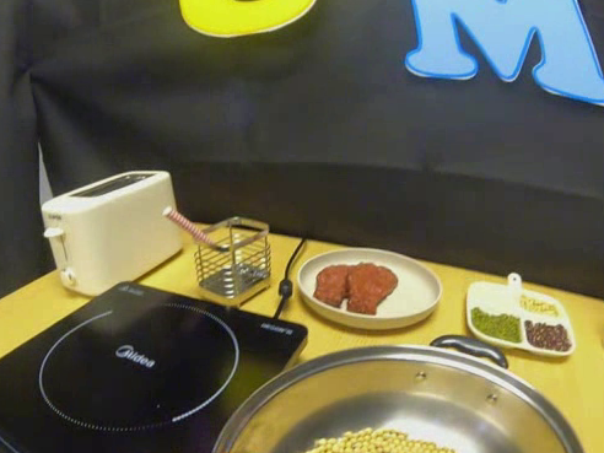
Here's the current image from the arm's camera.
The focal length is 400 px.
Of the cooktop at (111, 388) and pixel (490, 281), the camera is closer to the cooktop at (111, 388).
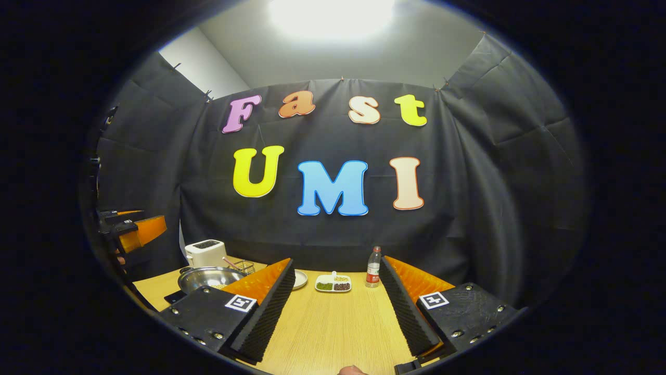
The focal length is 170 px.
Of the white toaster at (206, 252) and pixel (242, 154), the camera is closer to the white toaster at (206, 252).
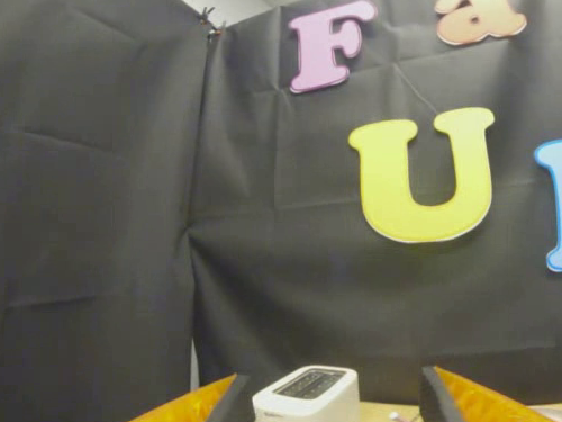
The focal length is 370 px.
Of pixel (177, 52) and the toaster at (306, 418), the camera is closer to the toaster at (306, 418).
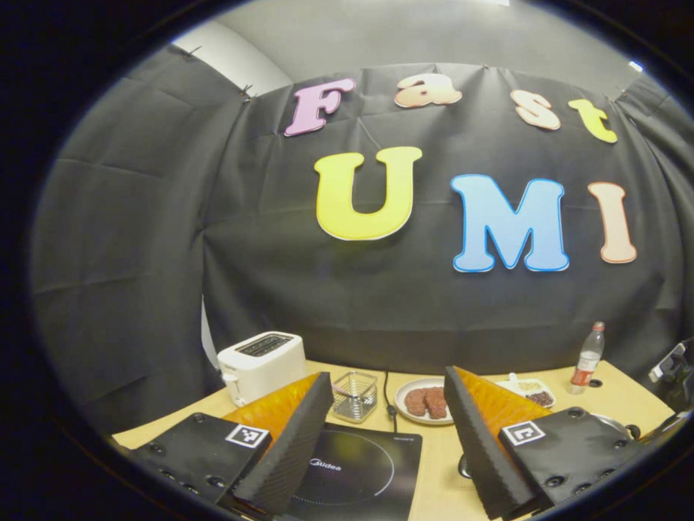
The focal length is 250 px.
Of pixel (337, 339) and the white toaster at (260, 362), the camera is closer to the white toaster at (260, 362).
